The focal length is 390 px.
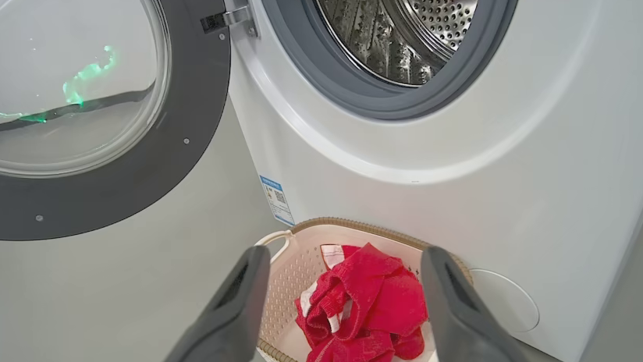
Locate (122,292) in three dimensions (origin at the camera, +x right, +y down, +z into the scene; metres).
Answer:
(-0.438, 0.246, 0.828)

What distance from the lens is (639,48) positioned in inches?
11.25

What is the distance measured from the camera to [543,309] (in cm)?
46.2

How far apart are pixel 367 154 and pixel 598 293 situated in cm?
33.8

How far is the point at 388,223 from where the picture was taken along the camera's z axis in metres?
0.598

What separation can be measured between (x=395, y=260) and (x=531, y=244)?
18.6 cm

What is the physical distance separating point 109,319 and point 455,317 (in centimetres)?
86.6

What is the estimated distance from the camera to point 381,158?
22.22 inches

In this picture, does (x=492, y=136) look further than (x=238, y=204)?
No

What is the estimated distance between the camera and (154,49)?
1.824ft

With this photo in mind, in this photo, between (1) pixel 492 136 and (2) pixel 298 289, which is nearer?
(1) pixel 492 136

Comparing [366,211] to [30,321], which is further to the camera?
[30,321]

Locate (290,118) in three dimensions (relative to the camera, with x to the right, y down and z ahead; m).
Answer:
(-0.052, -0.100, 0.655)

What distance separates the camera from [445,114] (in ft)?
1.496

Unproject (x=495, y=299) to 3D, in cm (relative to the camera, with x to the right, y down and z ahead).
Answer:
(24.1, 16.6, 51.4)

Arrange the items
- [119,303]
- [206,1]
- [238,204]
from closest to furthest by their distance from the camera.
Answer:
[206,1] < [119,303] < [238,204]

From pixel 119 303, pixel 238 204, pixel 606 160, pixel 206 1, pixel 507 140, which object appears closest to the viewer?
pixel 606 160

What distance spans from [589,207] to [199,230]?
2.756 ft

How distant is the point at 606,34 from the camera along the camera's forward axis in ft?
0.977

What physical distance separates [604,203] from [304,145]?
1.408 feet

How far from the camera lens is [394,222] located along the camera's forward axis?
587 millimetres

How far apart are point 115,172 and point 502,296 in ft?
1.848

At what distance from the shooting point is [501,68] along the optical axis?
38.7cm
